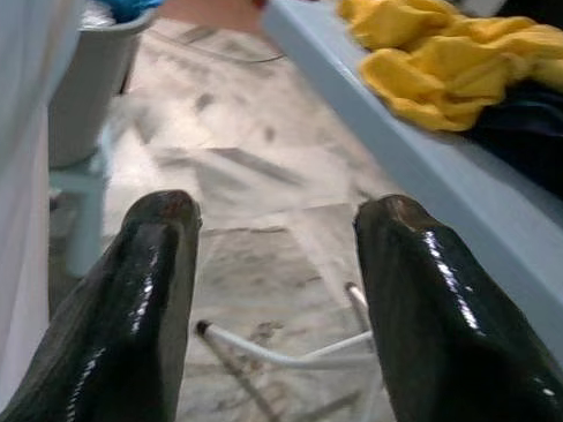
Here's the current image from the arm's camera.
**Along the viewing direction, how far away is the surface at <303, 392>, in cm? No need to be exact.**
Roughly 103 cm from the viewpoint.

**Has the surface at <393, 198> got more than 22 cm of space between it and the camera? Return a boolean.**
false

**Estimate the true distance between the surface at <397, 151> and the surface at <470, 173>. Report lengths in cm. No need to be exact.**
Estimated: 7 cm.

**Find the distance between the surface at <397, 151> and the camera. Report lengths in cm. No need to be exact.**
It's roughly 45 cm from the lens.

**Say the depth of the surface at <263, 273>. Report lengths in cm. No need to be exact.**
The surface at <263, 273> sits about 123 cm away.

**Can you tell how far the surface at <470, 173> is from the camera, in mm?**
That's 454 mm.

